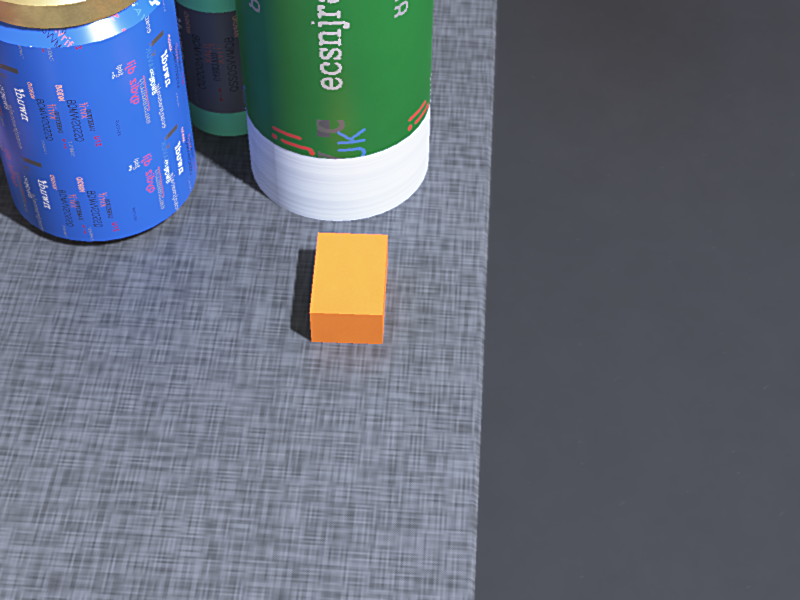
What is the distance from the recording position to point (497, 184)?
1.654m

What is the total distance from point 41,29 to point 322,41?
4.50 inches

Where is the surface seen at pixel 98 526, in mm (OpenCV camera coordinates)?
(-119, 90, 559)

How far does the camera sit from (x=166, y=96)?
24.46 inches

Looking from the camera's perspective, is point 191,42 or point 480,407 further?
point 191,42

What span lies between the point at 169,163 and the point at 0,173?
102 mm

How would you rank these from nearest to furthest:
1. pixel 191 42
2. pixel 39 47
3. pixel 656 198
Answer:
pixel 39 47 → pixel 191 42 → pixel 656 198

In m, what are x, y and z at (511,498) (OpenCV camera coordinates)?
(0.108, 0.192, 1.365)

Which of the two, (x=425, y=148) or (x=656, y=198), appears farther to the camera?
(x=656, y=198)

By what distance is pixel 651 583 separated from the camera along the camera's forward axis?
1.305 m

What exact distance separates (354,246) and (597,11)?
1320 mm

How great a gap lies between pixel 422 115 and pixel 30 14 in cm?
18.6

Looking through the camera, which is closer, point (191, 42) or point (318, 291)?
point (318, 291)

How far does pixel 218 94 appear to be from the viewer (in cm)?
69.1

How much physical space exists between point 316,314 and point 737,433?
901 millimetres

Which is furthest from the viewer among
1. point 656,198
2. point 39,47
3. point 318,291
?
point 656,198

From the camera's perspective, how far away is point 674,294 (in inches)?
60.69

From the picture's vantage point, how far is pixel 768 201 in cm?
163.8

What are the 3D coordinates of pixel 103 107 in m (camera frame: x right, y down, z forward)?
(-0.125, -0.081, 0.598)

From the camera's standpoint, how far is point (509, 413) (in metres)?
1.433

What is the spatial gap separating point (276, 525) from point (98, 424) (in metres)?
0.092

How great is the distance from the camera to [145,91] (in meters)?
0.606

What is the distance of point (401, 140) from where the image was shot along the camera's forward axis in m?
0.650
